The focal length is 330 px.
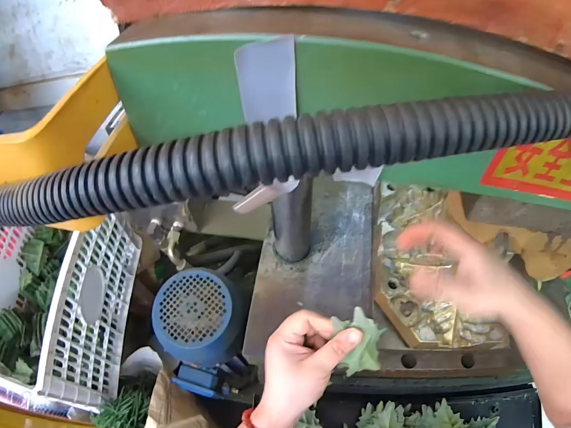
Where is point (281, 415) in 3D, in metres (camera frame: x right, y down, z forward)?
(-0.010, 0.187, 0.268)

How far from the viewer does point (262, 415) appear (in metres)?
0.273

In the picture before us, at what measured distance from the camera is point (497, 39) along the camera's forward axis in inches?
3.65

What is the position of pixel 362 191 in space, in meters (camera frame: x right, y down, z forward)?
(0.128, -0.038, 0.539)

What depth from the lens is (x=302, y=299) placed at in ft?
1.400

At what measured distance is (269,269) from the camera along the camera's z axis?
17.92 inches

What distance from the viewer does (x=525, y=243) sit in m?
0.152

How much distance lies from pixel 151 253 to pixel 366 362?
33.47 inches

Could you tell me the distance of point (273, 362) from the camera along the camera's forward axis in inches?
11.28

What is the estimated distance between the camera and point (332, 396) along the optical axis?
1.374 feet

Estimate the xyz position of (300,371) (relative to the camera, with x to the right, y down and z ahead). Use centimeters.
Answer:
(1.0, 14.2, 27.5)

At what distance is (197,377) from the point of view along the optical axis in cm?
64.4

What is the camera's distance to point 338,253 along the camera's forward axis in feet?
1.534
